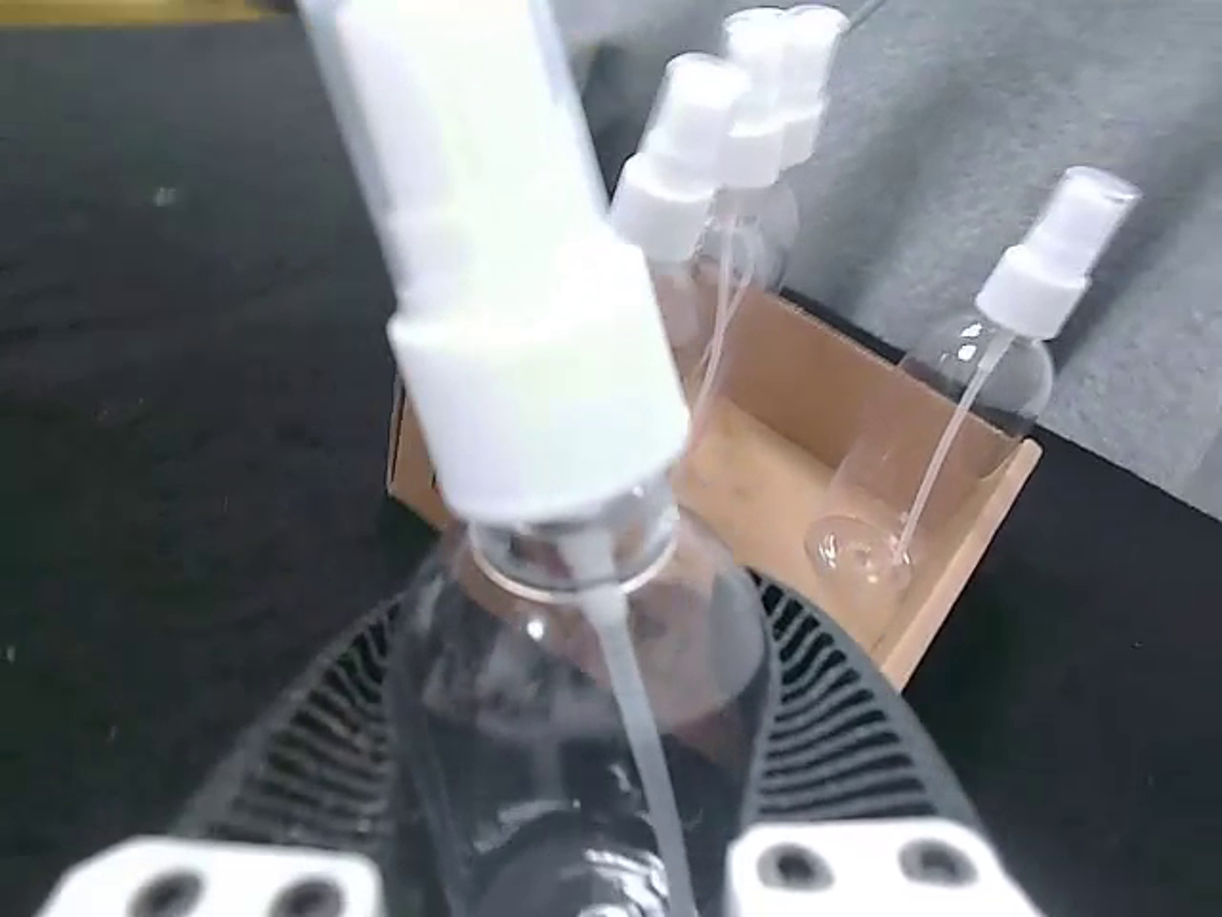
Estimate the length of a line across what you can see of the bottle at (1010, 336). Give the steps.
Physical size ≈ 13.9 cm
Endpoints: (821, 580), (1129, 184)
Size in the image = sqrt((1129 - 821)^2 + (580 - 184)^2) = 502 px
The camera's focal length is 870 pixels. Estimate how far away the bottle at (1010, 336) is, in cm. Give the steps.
Depth = focal length * physical size / size in the image = 870 * 13.9 / 502 = 24.1 cm
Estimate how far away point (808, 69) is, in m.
0.237
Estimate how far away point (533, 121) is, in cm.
7.6
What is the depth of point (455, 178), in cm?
7.4
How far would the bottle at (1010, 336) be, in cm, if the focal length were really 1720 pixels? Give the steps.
Depth = focal length * physical size / size in the image = 1720 * 13.9 / 502 = 47.6 cm
